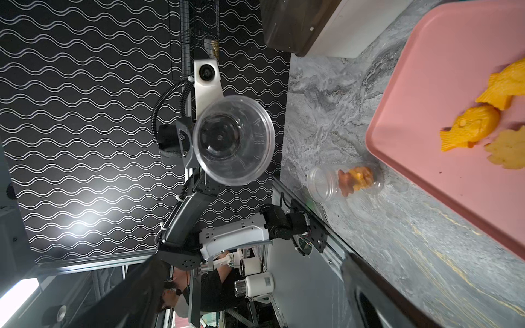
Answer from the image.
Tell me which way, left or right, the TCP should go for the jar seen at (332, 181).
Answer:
right
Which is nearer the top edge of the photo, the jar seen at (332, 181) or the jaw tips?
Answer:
the jar seen at (332, 181)
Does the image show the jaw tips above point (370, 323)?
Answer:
yes
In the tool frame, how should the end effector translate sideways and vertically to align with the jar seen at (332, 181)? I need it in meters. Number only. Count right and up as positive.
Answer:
+0.133, -0.084
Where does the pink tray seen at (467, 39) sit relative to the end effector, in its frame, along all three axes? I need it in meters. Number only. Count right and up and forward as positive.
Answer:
+0.270, +0.113, +0.213
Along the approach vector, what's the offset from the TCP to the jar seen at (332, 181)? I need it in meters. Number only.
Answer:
0.208
